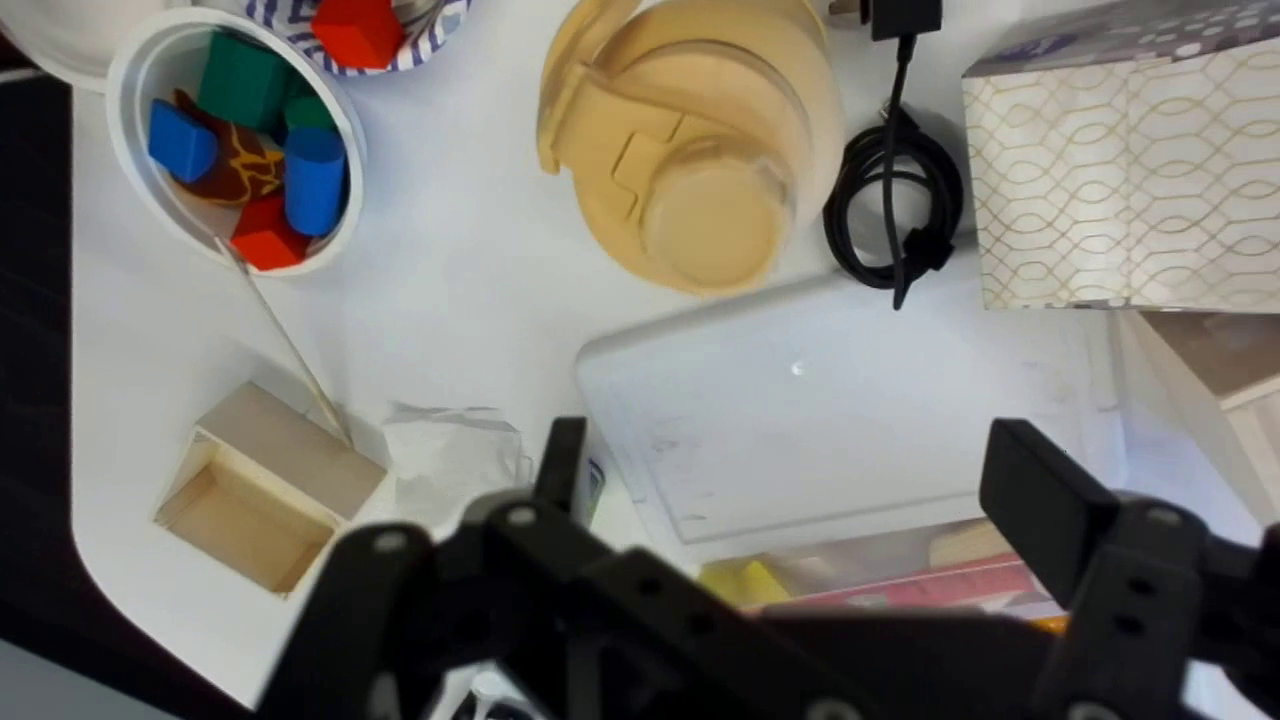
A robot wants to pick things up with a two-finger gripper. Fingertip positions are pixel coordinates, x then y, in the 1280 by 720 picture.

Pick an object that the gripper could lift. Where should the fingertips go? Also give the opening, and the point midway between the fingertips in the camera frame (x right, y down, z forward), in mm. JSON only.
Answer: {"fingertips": [[176, 430], [229, 469]], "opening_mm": 50, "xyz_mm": [-361, 71, 599]}

